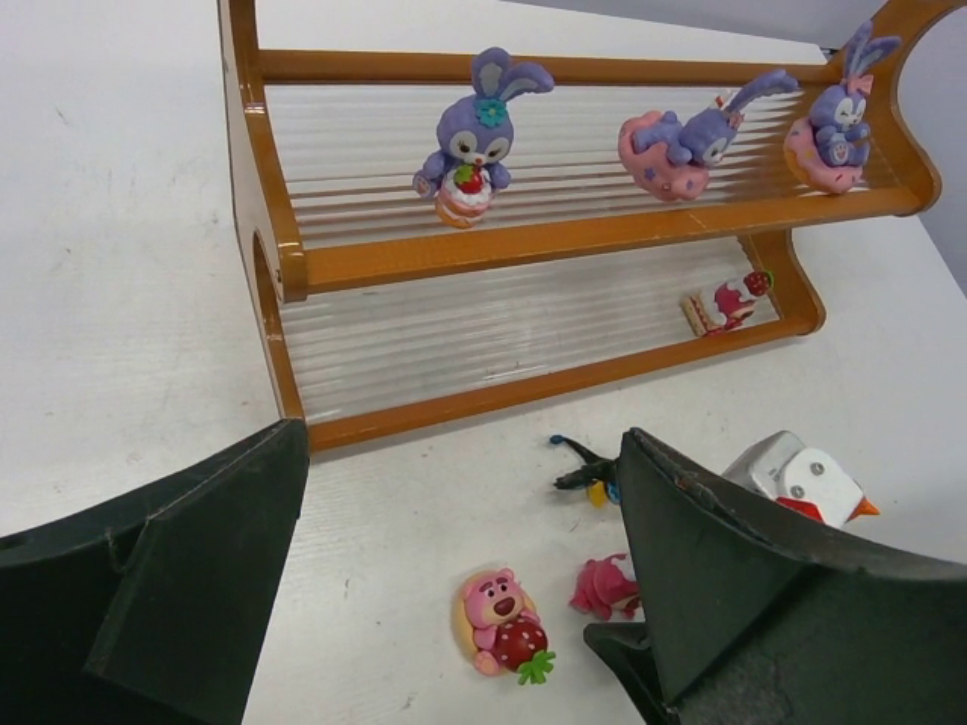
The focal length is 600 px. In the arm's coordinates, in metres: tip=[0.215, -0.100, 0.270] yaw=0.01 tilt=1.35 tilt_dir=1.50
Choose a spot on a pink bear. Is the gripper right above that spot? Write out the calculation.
Pink bear: at (494, 600)
Where the gripper would land: (342, 566)
Gap right in the picture ≈ 0.089 m
Gap up in the picture ≈ -0.019 m
Picture right, in the arm's axes = (cos(yaw), sin(yaw)) = (cos(0.01), sin(0.01)) = (1.000, 0.010)
Picture up, in the arm's axes = (-sin(yaw), cos(yaw)) = (-0.010, 1.000)
Move = gap right × picture right + gap up × picture up = 0.089 × (1.000, 0.010) + (-0.019) × (-0.010, 1.000) = (0.089, -0.018) m
Target = tip + move = (0.215, -0.100) + (0.089, -0.018) = (0.304, -0.118) m
Length of the move = √(0.089² + (-0.018)²) = 0.091 m
Lined up (within 0.02 m)? 0.091 ≥ 0.02, so no
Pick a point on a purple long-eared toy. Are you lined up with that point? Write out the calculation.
Purple long-eared toy: at (464, 172)
Where the gripper would land: (342, 566)
Gap right in the picture ≈ 0.019 m
Gap up in the picture ≈ 0.156 m
Picture right, in the arm's axes = (cos(yaw), sin(yaw)) = (cos(0.01), sin(0.01)) = (1.000, 0.010)
Picture up, in the arm's axes = (-sin(yaw), cos(yaw)) = (-0.010, 1.000)
Move = gap right × picture right + gap up × picture up = 0.019 × (1.000, 0.010) + 0.156 × (-0.010, 1.000) = (0.017, 0.156) m
Target = tip + move = (0.215, -0.100) + (0.017, 0.156) = (0.232, 0.056) m
Length of the move = √(0.017² + 0.156²) = 0.157 m
Lined up (within 0.02 m)? 0.157 ≥ 0.02, so no
